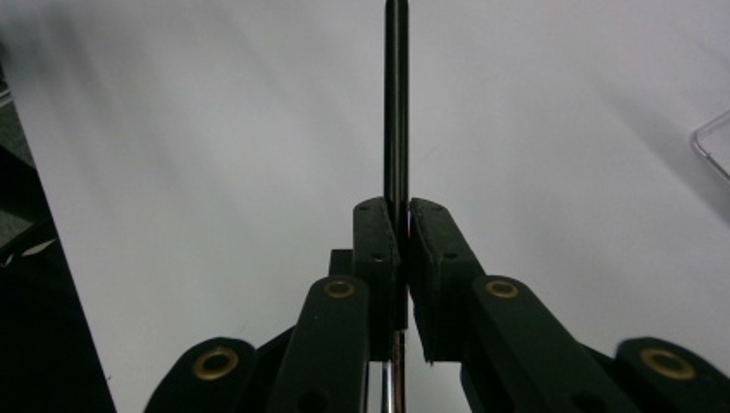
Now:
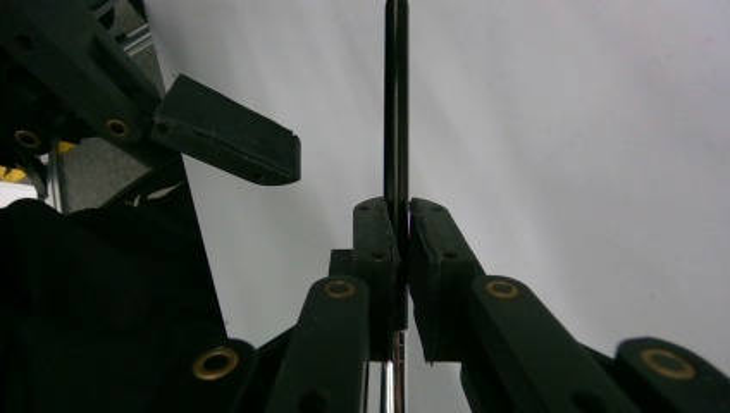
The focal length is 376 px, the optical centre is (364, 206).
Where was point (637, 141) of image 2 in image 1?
[481, 149]
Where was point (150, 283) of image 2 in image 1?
[21, 350]
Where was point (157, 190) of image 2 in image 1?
[33, 246]
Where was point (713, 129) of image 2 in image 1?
[535, 134]
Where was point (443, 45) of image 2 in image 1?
[310, 76]
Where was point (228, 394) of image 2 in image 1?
on the gripper
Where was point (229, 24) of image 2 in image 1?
[97, 65]
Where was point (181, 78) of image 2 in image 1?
moved
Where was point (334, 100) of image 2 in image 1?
[211, 134]
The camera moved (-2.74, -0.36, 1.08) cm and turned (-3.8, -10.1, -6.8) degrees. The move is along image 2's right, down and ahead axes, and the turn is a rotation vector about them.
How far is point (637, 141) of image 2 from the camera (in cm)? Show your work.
Match in image 1: (481, 149)
Lens distortion: small
Without the rotation = (481, 149) rotated by (3.8, 10.1, 6.8) degrees = (569, 138)
Shift in x = 569 - 637 = -68 px
Pixels from centre = 569 - 364 = 205 px
Depth = (focal length · move right - pixels from centre · move ahead) / shift = (376 · (-2.74) - 205 · 1.08) / (-68) = (-1030.24 - 221.4) / (-68) = -1251.64 / (-68) = 18.4 cm
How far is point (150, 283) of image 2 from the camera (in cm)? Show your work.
Match in image 1: (21, 350)
Lens distortion: small
Without the rotation = (21, 350) rotated by (3.8, 10.1, 6.8) degrees = (121, 274)
Shift in x = 121 - 150 = -29 px
Pixels from centre = 121 - 364 = -243 px
Depth = (focal length · move right - pixels from centre · move ahead) / shift = (376 · (-2.74) - (-243) · 1.08) / (-29) = (-1030.24 - (-262.44)) / (-29) = -767.8 / (-29) = 26.5 cm
